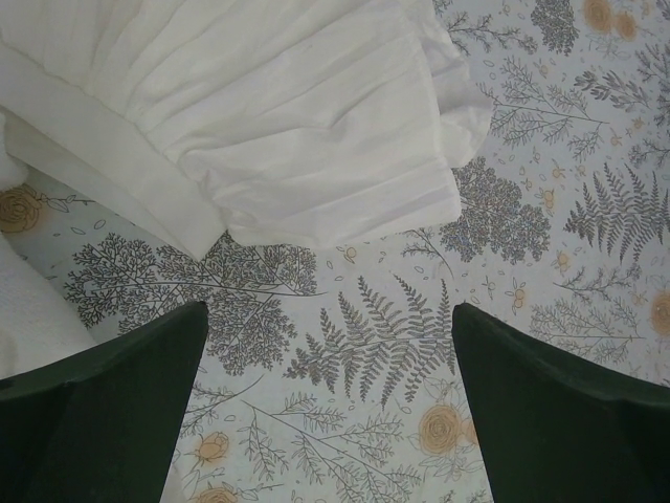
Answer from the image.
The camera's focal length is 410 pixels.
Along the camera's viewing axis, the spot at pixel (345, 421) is 296 millimetres out.
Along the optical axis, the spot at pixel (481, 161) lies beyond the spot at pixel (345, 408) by 49 millimetres.
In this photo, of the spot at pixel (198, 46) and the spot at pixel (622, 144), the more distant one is the spot at pixel (622, 144).
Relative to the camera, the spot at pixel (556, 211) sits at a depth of 373 millimetres.
